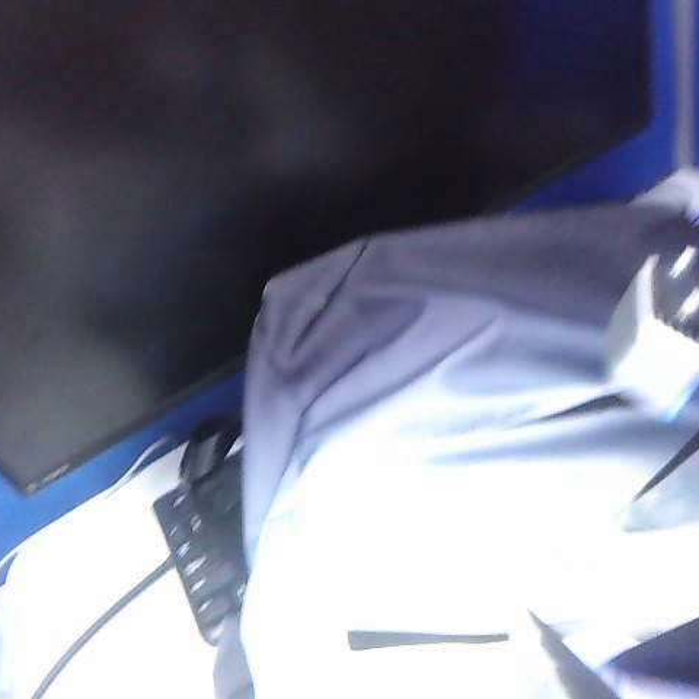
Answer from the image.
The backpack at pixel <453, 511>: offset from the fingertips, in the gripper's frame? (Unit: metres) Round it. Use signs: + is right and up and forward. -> 0.08, -0.16, 0.20
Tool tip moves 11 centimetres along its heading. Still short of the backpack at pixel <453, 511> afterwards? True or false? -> True
